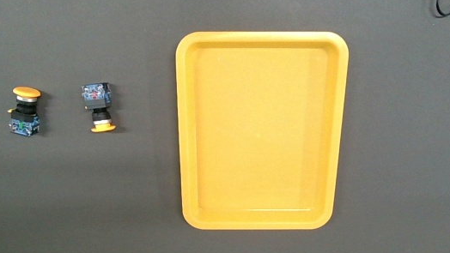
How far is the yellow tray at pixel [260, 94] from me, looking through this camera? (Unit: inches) 21.7
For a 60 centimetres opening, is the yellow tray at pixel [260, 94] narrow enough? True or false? True
